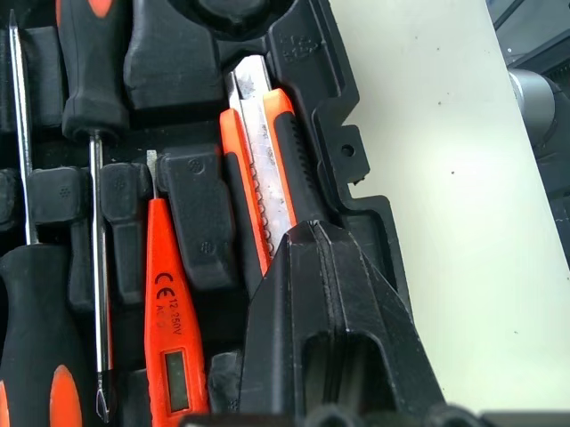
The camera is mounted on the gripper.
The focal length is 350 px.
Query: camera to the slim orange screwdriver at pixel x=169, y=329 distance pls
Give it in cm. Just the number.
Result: 10.8
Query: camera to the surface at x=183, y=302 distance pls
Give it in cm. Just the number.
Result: 11.2
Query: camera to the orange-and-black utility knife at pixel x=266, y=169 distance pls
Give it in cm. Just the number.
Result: 12.4
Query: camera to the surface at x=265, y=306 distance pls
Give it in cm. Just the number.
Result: 6.5
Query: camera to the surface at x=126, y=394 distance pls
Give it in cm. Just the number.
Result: 10.9
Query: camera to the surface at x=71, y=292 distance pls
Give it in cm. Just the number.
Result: 11.2
